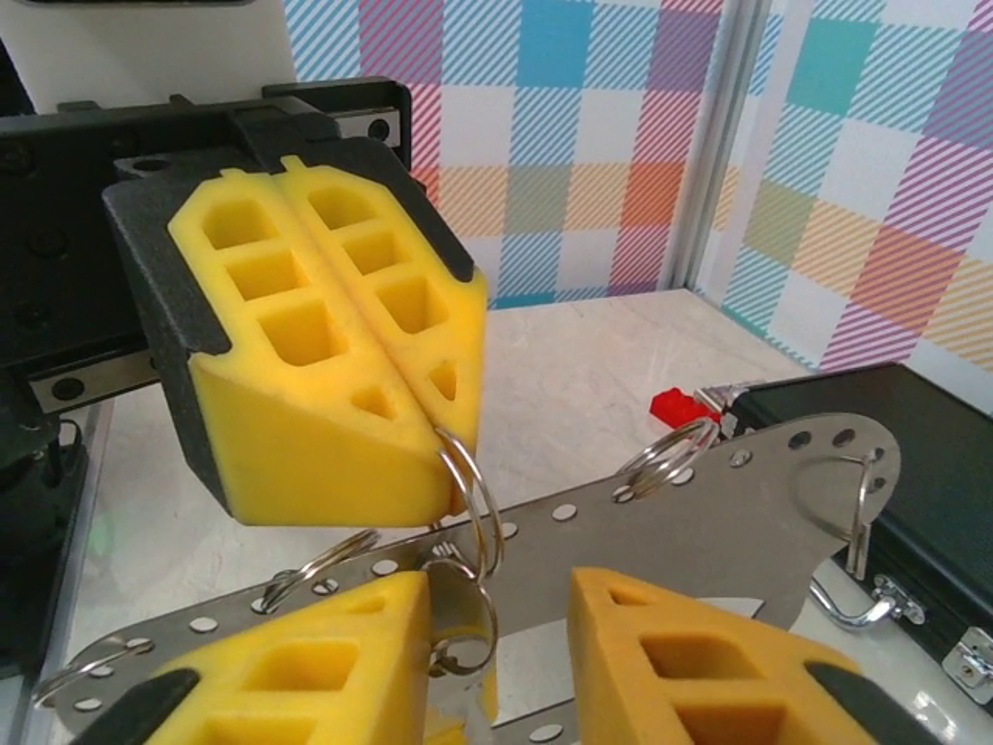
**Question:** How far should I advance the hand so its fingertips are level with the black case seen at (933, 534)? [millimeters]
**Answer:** About 235 mm.

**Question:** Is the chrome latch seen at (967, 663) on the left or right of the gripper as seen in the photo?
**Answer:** Right.

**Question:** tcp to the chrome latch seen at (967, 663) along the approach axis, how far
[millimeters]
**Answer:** About 175 mm.

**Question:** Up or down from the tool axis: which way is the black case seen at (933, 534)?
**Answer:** Down.

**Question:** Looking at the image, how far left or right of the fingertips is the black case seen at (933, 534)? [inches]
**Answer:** 11.1 in to the right.

